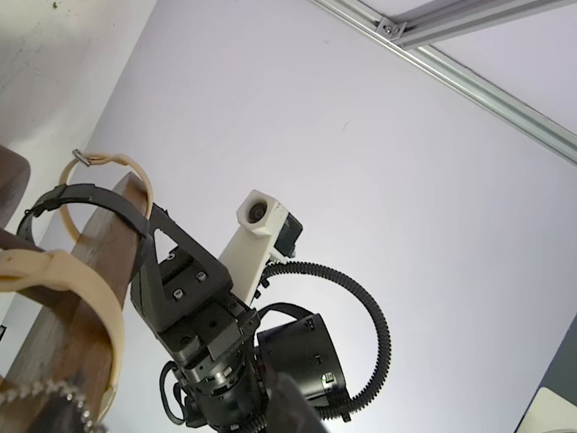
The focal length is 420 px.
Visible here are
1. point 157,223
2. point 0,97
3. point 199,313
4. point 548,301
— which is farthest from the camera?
point 548,301

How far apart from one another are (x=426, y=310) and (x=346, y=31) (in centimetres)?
50.2

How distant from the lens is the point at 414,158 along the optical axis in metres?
0.841

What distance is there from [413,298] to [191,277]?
647 millimetres

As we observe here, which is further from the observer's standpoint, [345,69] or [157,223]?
[345,69]

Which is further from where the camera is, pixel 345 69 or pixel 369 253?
pixel 369 253

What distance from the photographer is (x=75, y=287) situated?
0.137m

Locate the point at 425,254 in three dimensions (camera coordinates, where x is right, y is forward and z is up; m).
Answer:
(0.234, 0.881, -0.058)

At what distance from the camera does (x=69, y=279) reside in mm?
136

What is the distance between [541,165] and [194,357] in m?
0.822

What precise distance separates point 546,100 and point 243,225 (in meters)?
0.658

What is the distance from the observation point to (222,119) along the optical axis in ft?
2.366

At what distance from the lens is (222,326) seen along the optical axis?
0.314 m

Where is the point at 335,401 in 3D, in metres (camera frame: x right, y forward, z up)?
(0.033, 0.394, -0.141)

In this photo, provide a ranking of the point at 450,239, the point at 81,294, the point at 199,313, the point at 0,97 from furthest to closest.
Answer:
the point at 450,239 → the point at 199,313 → the point at 0,97 → the point at 81,294

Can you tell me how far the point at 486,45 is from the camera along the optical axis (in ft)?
2.312

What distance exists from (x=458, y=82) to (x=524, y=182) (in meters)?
0.226

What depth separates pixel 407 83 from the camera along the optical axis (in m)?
0.811

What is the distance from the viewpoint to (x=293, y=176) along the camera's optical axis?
0.779 metres

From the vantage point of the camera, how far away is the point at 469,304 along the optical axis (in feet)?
3.040

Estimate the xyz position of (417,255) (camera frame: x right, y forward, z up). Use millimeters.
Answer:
(221, 878, -61)

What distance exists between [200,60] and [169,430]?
0.626 metres

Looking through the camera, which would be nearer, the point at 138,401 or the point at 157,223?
the point at 157,223
